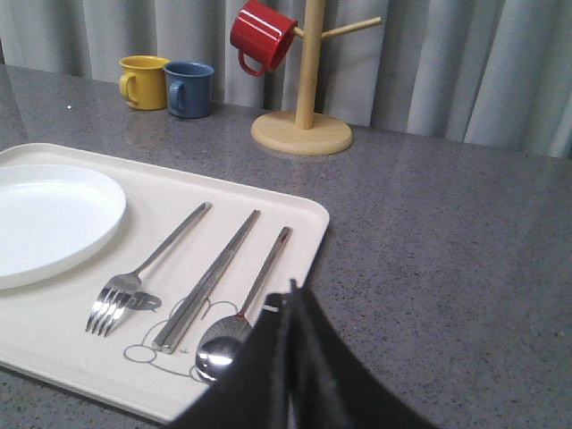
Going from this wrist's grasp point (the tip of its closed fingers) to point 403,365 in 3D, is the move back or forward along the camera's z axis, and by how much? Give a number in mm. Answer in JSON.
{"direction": "forward", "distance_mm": 185}

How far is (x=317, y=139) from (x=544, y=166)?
1.036ft

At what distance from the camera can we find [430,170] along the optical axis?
0.576m

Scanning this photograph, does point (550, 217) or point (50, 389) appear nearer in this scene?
point (50, 389)

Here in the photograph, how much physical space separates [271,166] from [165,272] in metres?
0.228

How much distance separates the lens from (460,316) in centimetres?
34.5

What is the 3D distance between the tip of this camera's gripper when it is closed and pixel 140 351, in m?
0.212

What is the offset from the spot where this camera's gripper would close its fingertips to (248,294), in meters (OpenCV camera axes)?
(-0.031, 0.039, 0.230)

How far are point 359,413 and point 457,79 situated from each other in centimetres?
67.2

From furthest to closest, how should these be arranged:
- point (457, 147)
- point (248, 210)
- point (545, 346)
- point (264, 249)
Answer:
point (457, 147)
point (248, 210)
point (264, 249)
point (545, 346)

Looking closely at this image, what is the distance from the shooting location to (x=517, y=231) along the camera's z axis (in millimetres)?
461

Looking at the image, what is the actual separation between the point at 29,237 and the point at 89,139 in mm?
218

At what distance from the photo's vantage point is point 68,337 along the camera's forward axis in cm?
29.9

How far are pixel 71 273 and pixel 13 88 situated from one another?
0.508 meters

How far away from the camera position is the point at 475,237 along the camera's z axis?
445mm

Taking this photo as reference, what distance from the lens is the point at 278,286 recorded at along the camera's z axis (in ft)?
1.172

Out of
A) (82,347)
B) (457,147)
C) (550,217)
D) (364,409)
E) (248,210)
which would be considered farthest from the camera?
(457,147)

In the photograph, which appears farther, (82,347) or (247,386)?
(82,347)

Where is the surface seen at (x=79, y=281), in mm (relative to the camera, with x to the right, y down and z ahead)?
(-157, 60, 342)

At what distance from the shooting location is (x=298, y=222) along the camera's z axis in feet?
1.436

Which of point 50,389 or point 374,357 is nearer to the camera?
point 50,389

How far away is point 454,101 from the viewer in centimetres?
66.7

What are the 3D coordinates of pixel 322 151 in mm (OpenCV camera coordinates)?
(52, -71, 590)

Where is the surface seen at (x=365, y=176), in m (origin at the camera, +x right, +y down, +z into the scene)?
(0.101, -0.034, 0.546)

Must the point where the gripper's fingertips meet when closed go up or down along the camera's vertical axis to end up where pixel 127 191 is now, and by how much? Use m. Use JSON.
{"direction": "up", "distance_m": 0.045}

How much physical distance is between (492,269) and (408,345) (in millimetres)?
137

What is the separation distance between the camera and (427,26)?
615 mm
